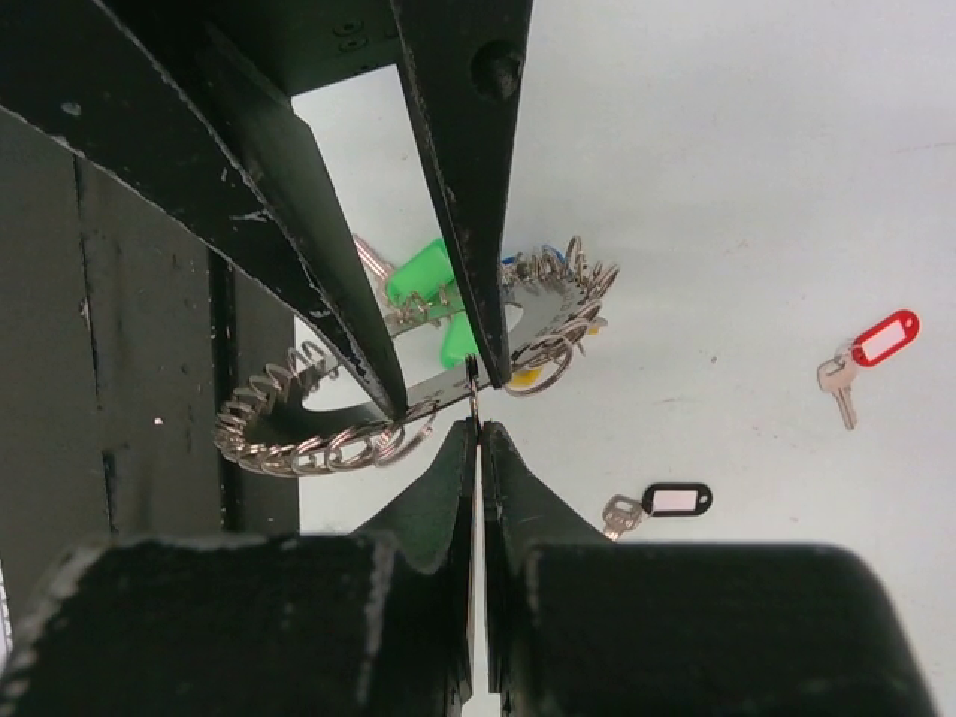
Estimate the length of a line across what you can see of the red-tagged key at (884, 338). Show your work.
Physical span ≈ 5.1 cm
Endpoints: (854, 359), (918, 316)
Span in pixels = √((918 − 854)² + (359 − 316)²) = 77 px
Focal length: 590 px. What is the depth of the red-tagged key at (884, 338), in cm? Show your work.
Depth = focal length × physical span ÷ span in pixels = 590 × 5.1 ÷ 77 = 39.1 cm
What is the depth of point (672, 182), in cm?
33.1
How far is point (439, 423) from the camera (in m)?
0.346
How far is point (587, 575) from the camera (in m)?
0.033
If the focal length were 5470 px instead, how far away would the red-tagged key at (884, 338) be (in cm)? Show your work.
Depth = focal length × physical span ÷ span in pixels = 5470 × 5.1 ÷ 77 = 362.3 cm
